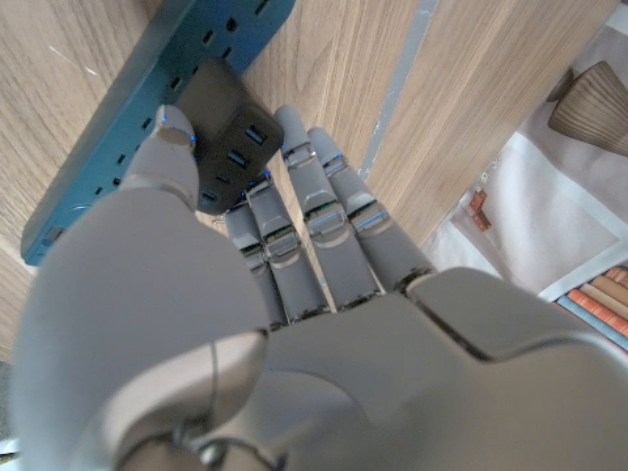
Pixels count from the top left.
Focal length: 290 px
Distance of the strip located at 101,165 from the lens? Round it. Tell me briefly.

About 16 cm from the camera.

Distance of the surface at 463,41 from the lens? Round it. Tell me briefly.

About 29 cm from the camera.

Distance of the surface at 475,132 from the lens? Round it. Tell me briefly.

About 43 cm from the camera.

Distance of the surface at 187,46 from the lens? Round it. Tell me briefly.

About 14 cm from the camera.

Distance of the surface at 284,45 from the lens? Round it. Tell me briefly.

About 21 cm from the camera.

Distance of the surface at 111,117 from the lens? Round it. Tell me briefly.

About 15 cm from the camera.

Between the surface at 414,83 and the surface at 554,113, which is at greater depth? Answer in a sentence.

The more distant is the surface at 554,113.

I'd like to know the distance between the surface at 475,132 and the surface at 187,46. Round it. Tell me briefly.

Somewhere around 40 cm.

